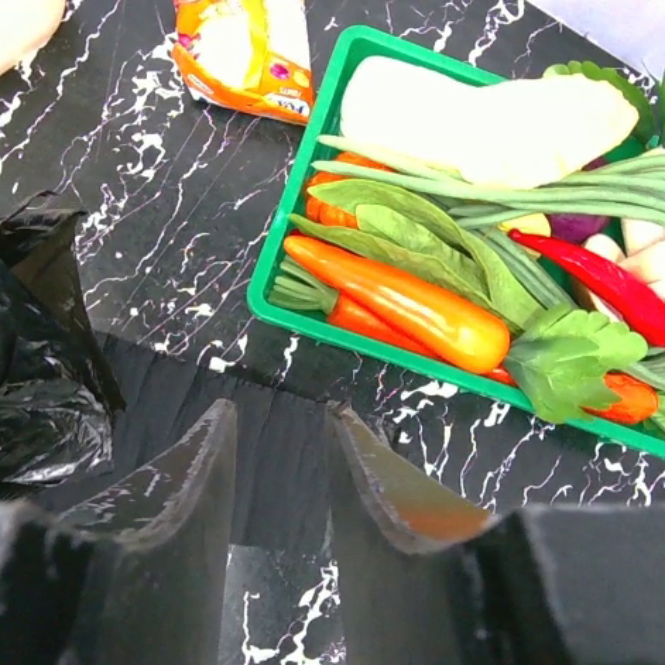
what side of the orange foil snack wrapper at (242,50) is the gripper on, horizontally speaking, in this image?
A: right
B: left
A
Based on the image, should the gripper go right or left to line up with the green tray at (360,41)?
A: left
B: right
B
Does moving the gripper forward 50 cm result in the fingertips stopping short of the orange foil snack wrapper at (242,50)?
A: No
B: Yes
A
